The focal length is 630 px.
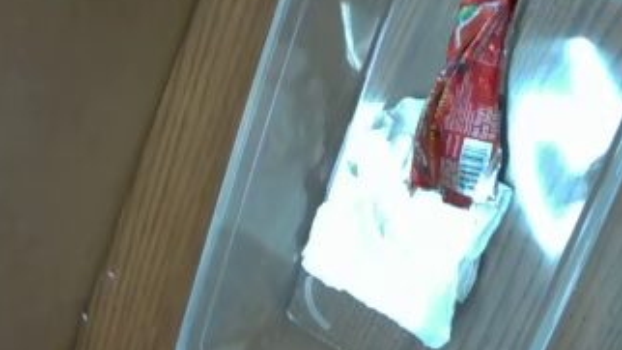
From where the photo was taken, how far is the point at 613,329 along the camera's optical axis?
0.343 metres

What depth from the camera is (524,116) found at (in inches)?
14.18

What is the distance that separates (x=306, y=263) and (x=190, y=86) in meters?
0.164

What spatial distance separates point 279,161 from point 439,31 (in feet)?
0.417

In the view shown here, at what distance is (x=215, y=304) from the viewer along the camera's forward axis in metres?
0.377

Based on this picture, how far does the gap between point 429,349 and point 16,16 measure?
0.318m

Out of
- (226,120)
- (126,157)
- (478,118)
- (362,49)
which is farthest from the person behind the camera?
(126,157)

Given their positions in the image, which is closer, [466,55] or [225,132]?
[466,55]

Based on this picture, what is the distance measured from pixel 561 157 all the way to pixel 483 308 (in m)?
0.107

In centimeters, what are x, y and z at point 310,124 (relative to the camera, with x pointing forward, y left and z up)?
(39.8, -0.1, 3.1)

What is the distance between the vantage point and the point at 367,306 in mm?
425

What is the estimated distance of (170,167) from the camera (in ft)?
1.665

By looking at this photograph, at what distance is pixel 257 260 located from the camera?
40.7 centimetres

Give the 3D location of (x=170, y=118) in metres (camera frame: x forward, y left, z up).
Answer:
(0.503, 0.105, 0.043)

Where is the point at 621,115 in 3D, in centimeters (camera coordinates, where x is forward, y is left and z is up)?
(33.2, -17.5, 3.4)

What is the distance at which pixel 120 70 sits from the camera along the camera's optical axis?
18.28 inches

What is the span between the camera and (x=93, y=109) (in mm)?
463

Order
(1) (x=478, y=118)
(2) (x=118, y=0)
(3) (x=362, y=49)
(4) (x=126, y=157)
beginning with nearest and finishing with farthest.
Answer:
(1) (x=478, y=118), (3) (x=362, y=49), (2) (x=118, y=0), (4) (x=126, y=157)

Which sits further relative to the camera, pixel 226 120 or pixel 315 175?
pixel 226 120

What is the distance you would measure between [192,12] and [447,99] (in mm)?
229

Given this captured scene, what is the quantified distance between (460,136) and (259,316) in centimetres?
19.1

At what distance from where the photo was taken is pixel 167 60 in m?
0.493

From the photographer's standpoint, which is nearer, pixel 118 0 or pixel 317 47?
pixel 317 47
